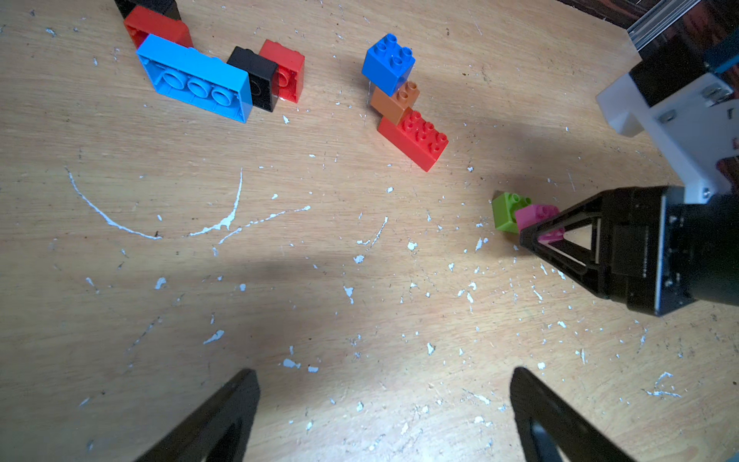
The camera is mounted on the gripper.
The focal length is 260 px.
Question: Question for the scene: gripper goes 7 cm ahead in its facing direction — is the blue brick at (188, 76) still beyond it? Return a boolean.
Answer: true

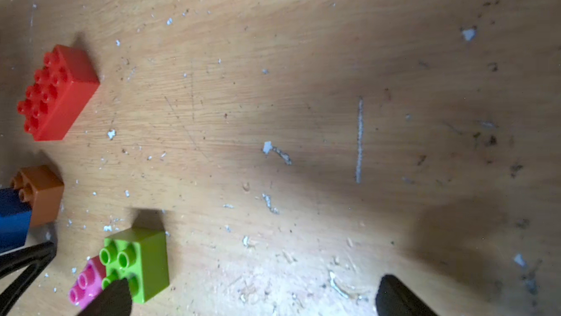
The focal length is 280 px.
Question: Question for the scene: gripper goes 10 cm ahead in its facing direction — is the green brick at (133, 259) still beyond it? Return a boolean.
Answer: false

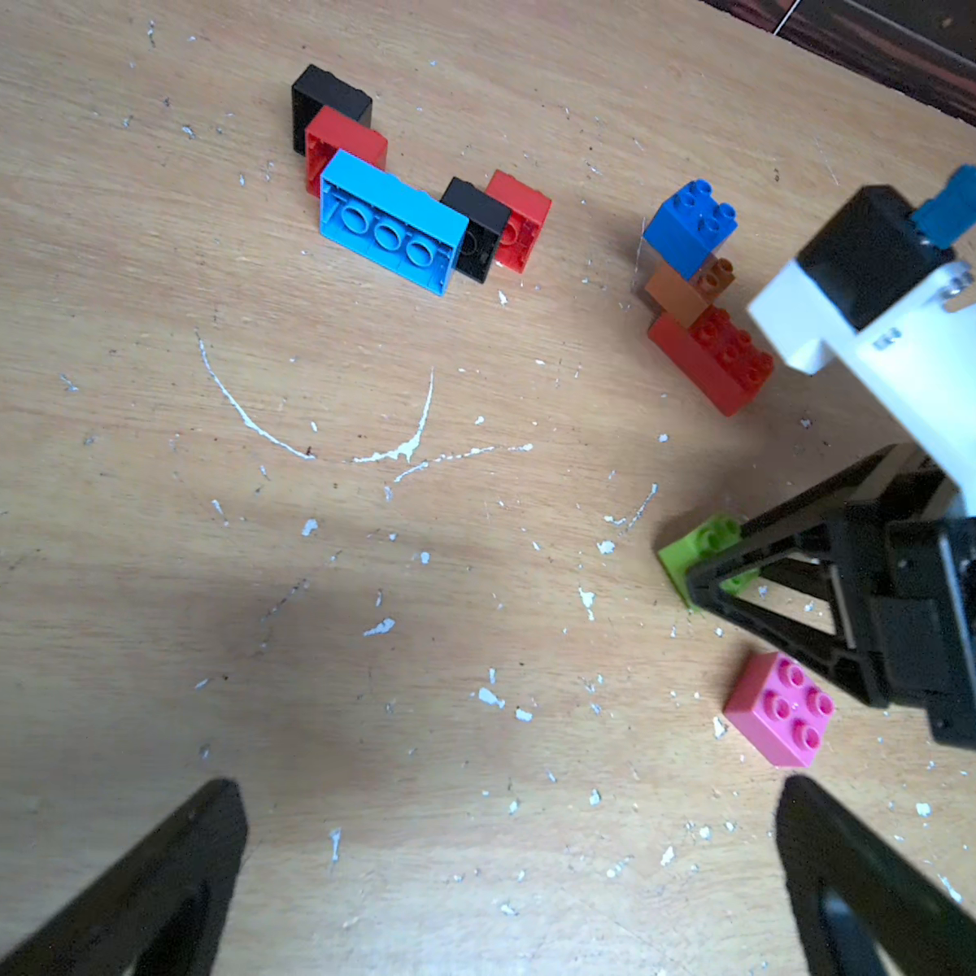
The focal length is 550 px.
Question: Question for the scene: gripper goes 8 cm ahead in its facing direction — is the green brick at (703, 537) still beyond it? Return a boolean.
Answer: true

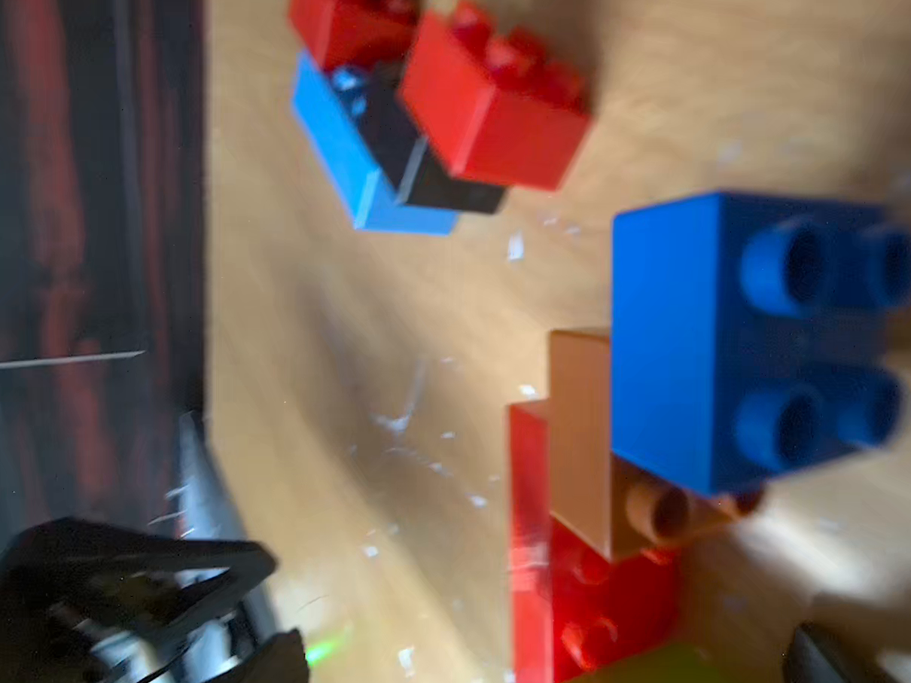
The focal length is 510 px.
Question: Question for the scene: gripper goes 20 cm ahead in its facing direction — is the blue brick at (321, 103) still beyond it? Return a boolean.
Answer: false

